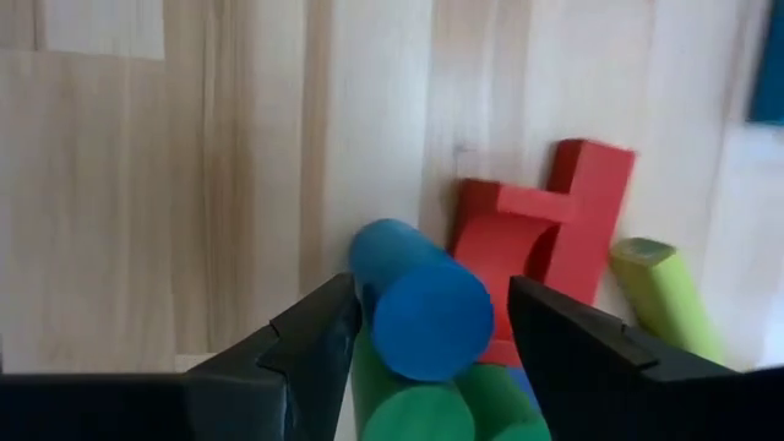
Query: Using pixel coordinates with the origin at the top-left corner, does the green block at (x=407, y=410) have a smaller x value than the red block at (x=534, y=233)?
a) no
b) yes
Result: b
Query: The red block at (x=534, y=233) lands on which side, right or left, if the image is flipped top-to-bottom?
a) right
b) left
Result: a
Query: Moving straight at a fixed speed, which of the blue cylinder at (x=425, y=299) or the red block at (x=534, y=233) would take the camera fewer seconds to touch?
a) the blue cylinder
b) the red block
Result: a
